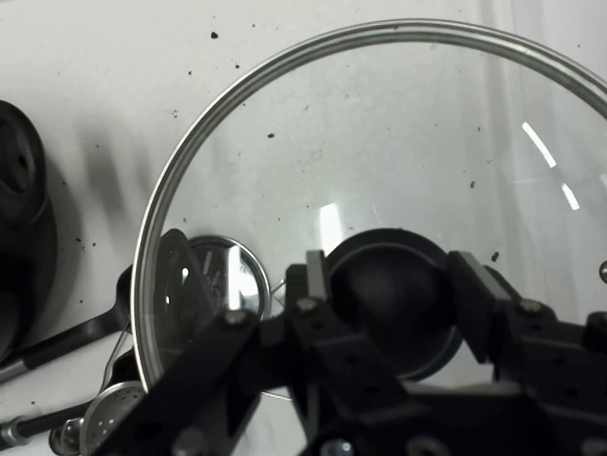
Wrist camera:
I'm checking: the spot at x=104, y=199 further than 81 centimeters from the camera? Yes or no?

no

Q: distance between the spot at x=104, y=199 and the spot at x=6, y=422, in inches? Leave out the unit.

8.2

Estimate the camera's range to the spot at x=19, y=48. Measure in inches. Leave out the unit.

16.2

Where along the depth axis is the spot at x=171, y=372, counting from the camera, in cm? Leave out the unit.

9.7

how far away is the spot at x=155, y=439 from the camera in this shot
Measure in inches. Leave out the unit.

3.2

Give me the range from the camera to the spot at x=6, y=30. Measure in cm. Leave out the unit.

41.4

